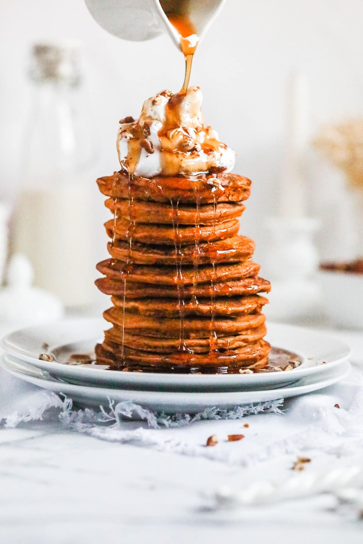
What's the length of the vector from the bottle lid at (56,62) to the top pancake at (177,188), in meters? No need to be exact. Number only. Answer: 0.36
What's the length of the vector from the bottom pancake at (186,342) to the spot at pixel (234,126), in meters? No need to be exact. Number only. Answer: 0.50
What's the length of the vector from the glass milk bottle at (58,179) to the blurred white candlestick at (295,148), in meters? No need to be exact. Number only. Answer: 0.24
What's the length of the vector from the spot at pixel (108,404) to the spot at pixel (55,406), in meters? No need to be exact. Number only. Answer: 0.03
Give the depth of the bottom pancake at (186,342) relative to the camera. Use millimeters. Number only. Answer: 559
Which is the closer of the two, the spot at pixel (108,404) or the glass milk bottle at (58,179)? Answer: spot at pixel (108,404)
